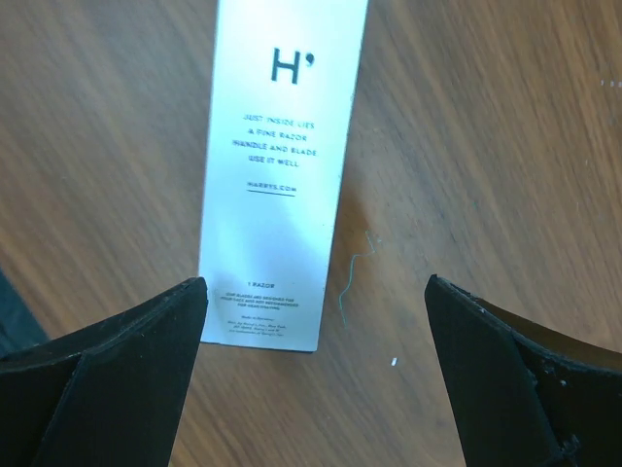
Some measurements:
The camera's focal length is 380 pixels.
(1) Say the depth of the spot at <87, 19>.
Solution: Approximately 171 mm.
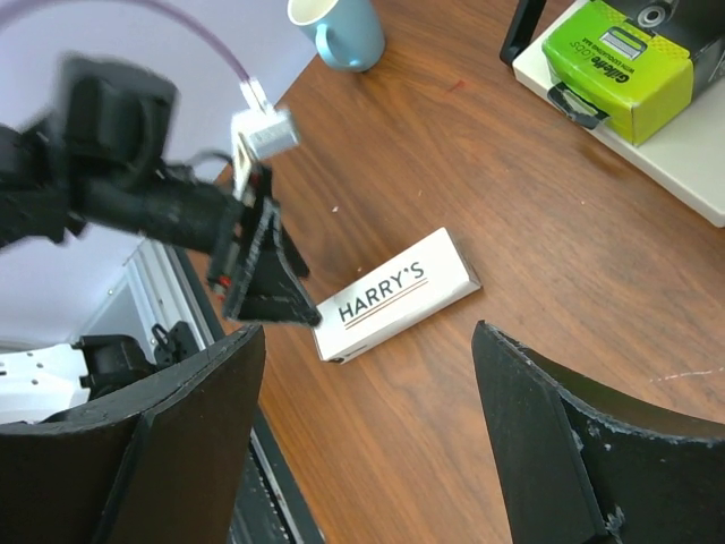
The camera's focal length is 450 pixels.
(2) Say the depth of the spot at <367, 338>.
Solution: Approximately 426 mm.
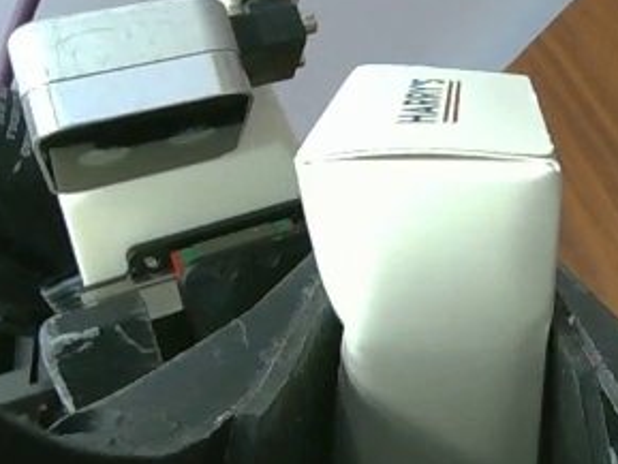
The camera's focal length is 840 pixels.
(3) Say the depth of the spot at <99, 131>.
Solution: Approximately 172 mm.
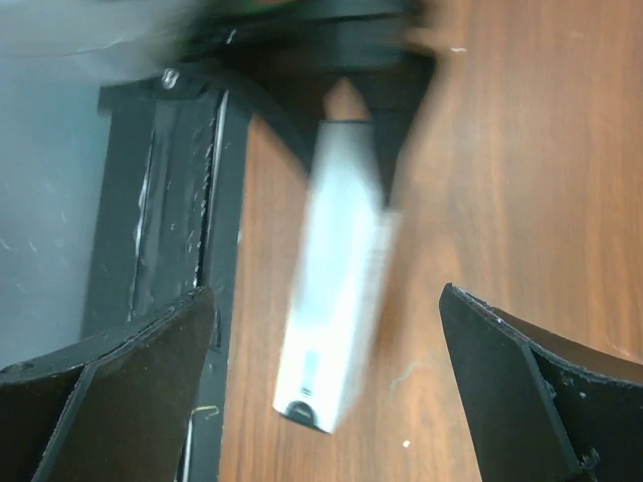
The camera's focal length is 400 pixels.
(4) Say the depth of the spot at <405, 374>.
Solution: Approximately 334 mm.
